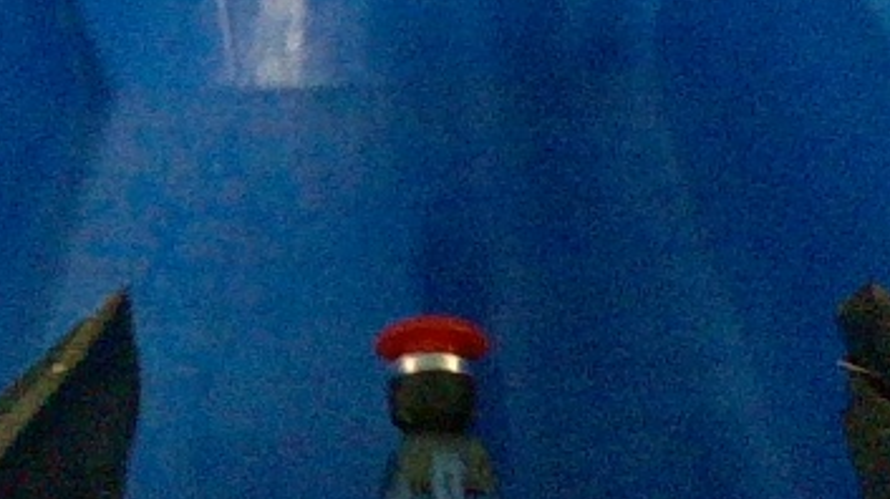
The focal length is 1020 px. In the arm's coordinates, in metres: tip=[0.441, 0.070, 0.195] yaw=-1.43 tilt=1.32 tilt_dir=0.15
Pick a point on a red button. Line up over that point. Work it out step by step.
Red button: at (437, 457)
Where the gripper would land: below the picture
Offset right in the picture ≈ -0.006 m
Offset up in the picture ≈ 0.114 m
Picture right, in the arm's axes = (cos(yaw), sin(yaw)) = (cos(-1.43), sin(-1.43)) = (0.140, -0.990)
Picture up, in the arm's axes = (-sin(yaw), cos(yaw)) = (0.990, 0.140)
Move = offset right * picture right + offset up * picture up = -0.006 * (0.140, -0.990) + 0.114 * (0.990, 0.140) = (0.112, 0.022) m
Goal = tip + move = (0.441, 0.070) + (0.112, 0.022) = (0.553, 0.092) m
Length of the move = sqrt(0.112^2 + 0.022^2) = 0.114 m
Already lined up (within 0.02 m)? 0.114 >= 0.02, so no
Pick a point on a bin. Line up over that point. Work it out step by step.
Bin: at (271, 3)
Where the gripper would land: below the picture
Offset right in the picture ≈ -0.080 m
Offset up in the picture ≈ 0.367 m
Picture right, in the arm's axes = (cos(yaw), sin(yaw)) = (cos(-1.43), sin(-1.43)) = (0.140, -0.990)
Picture up, in the arm's axes = (-sin(yaw), cos(yaw)) = (0.990, 0.140)
Move = offset right * picture right + offset up * picture up = -0.080 * (0.140, -0.990) + 0.367 * (0.990, 0.140) = (0.352, 0.131) m
Goal = tip + move = (0.441, 0.070) + (0.352, 0.131) = (0.793, 0.201) m
Length of the move = sqrt(0.352^2 + 0.131^2) = 0.376 m
Already lined up (within 0.02 m)? 0.376 >= 0.02, so no
